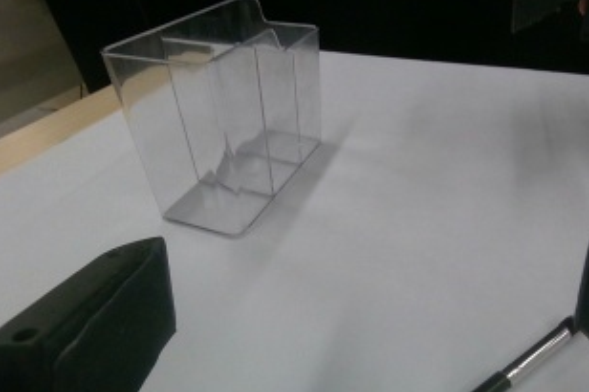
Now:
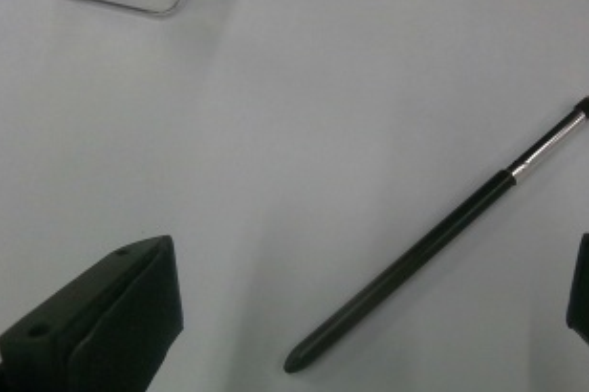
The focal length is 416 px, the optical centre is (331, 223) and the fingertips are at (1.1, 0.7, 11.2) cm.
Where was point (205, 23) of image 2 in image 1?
[263, 244]
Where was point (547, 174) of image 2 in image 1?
[543, 381]
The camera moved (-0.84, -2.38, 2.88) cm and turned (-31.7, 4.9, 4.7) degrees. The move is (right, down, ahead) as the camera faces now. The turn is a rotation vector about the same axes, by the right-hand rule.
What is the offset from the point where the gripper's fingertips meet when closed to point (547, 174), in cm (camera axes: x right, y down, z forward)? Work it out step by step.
In image 1: (543, 381)
Lens distortion: small
Corrected for the turn = (543, 381) rotated by (31.7, -4.9, -4.7) degrees = (495, 126)
Shift in x = 495 - 547 = -52 px
Pixels from centre = 495 - 331 = 164 px
Depth = (focal length × move right - pixels from centre × move ahead) / shift = (416 × (-0.84) - 164 × 2.88) / (-52) = (-349.44 - 472.32) / (-52) = -821.76 / (-52) = 15.8 cm
Right of the camera = (x - centre x) × depth / focal length = (547 - 331) × 15.8 / 416 = 8.2 cm
Down from the camera = (y - centre y) × depth / focal length = (174 - 223) × 15.8 / 416 = -1.9 cm
Offset = (right, down, depth) - fingertips = (8.2, -1.9, 15.8) - (1.1, 0.7, 11.2) = (7.1, -2.6, 4.6) cm
If I closed now, would that point be between the fingertips? no
